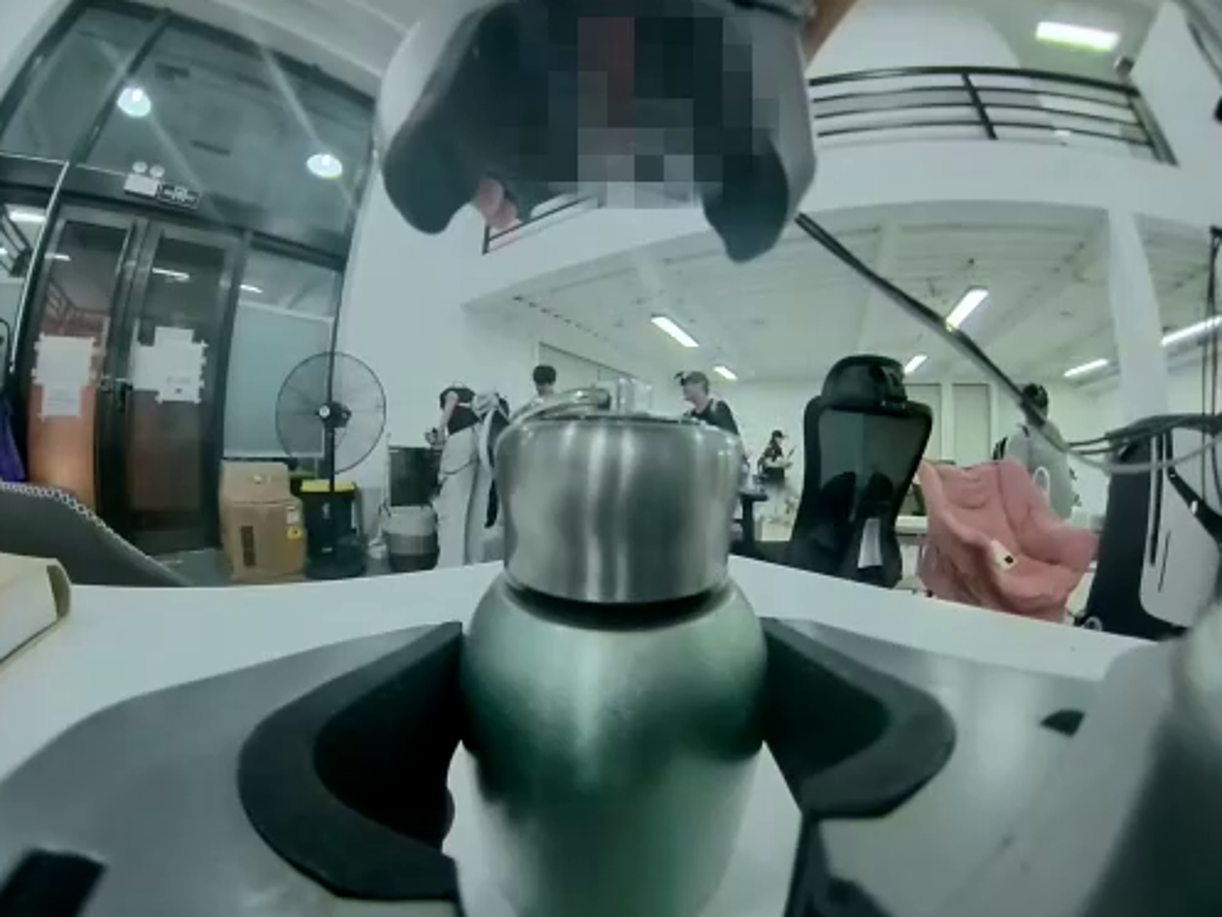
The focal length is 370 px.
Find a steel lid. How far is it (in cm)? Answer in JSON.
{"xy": [606, 502], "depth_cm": 6.9}
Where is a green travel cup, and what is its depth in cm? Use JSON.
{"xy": [611, 662], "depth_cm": 6.6}
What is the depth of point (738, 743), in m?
0.070
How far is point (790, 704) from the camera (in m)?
0.074
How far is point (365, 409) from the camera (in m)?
2.394
